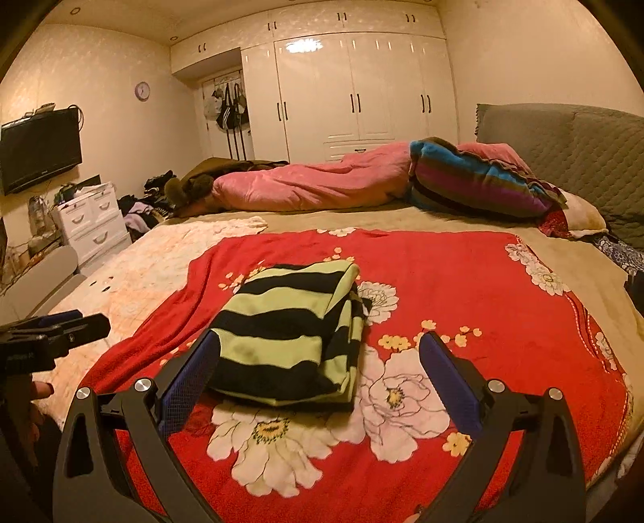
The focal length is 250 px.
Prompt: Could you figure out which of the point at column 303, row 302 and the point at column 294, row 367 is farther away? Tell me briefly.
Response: The point at column 303, row 302 sits farther back.

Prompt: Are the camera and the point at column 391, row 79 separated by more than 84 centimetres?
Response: Yes

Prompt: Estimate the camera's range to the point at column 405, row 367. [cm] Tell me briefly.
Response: 27.3 centimetres from the camera.

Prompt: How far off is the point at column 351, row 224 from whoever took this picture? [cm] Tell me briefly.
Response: Its depth is about 76.3 centimetres.

